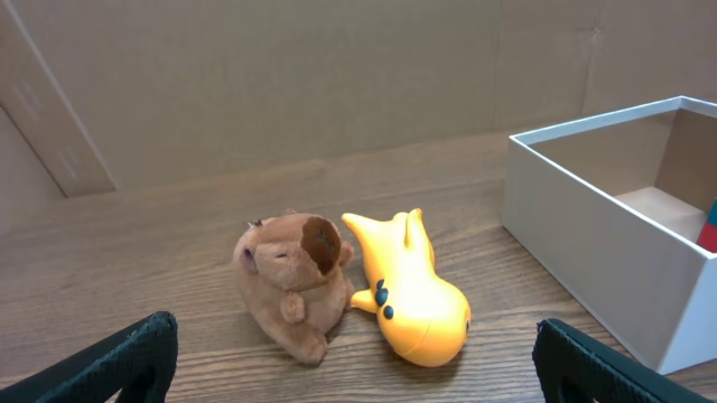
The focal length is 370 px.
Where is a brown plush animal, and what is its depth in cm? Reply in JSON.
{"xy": [292, 255], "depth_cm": 24.5}
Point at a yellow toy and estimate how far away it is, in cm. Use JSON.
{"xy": [417, 302], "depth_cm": 23.8}
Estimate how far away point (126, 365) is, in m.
0.074
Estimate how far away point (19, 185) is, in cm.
59.0
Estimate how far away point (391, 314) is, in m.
0.237
